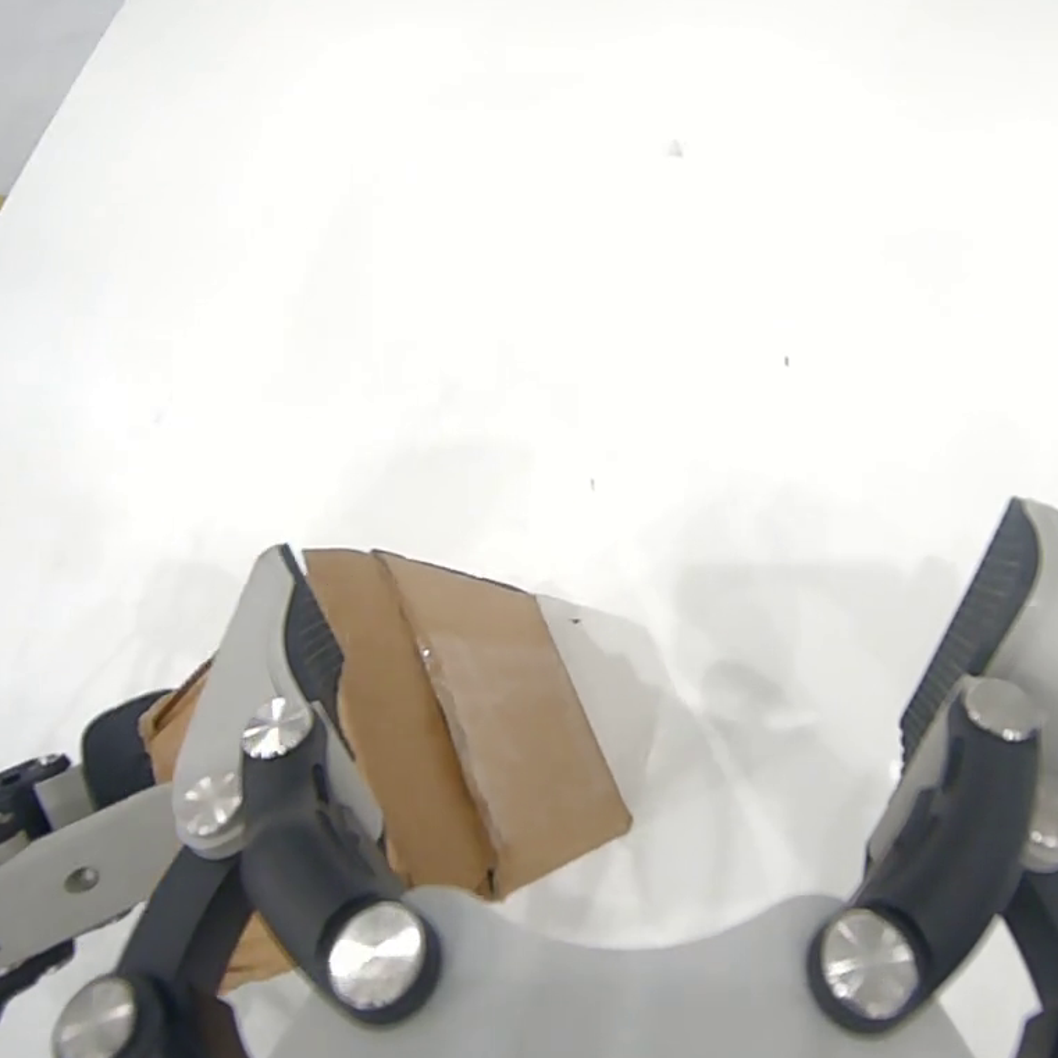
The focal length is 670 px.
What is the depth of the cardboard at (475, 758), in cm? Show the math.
Actual span ≈ 7.9 cm
Edge pixels: (386, 553), (529, 882)
Span in the image = √((529 - 386)² + (882 - 553)²) = 359 px
Distance = focal length · actual span / span in the image = 670 · 7.9 / 359 = 14.7 cm
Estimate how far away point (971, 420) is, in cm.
19.7
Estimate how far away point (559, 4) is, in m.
0.31
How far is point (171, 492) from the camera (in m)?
0.30
